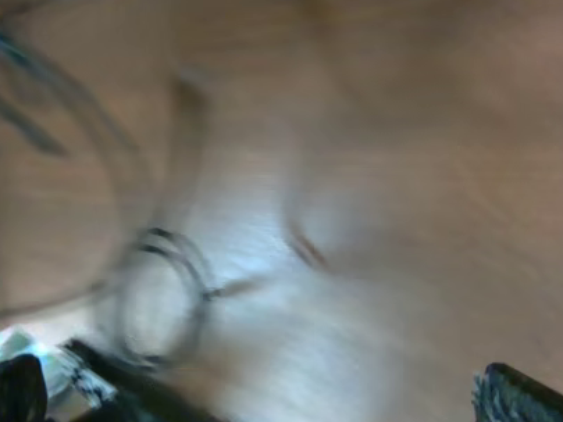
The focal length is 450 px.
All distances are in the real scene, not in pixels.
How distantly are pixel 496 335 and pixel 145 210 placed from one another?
0.302 metres

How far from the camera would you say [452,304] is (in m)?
0.231

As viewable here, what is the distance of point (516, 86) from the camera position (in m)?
0.186

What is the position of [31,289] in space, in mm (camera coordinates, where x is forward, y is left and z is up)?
(714, 407, -128)

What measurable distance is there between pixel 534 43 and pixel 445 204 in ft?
0.252

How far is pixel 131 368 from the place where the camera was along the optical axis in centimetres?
52.7

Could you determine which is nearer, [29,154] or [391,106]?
[391,106]

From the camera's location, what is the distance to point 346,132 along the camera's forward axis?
245mm

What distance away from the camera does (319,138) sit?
0.258 metres

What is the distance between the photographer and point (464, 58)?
0.643 ft

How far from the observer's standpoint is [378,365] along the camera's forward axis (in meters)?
0.273

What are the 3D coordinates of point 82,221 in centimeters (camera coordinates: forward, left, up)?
(50.7, 22.7, -1.2)

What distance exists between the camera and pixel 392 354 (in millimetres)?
264

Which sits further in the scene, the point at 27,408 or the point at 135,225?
the point at 135,225

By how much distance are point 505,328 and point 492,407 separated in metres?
0.142

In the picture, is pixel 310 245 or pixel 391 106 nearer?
pixel 391 106

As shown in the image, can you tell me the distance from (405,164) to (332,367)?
0.149m

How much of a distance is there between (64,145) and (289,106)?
0.328m

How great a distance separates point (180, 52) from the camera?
1.044 ft

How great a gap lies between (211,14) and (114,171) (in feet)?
0.657

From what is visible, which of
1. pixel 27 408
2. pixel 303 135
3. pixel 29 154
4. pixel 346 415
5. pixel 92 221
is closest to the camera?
pixel 27 408

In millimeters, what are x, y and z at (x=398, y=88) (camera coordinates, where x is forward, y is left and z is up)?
(219, -56, 59)

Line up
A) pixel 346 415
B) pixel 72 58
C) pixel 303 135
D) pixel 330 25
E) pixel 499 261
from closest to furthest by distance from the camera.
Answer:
1. pixel 499 261
2. pixel 330 25
3. pixel 303 135
4. pixel 346 415
5. pixel 72 58
